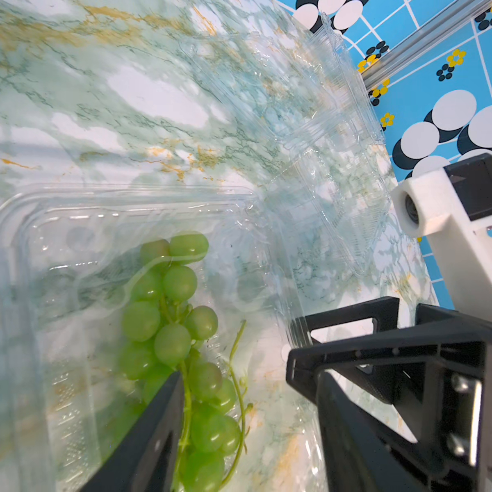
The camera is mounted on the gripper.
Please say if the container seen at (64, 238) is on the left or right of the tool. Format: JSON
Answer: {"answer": "left"}
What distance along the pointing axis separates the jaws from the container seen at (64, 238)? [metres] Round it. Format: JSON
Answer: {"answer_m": 0.07}
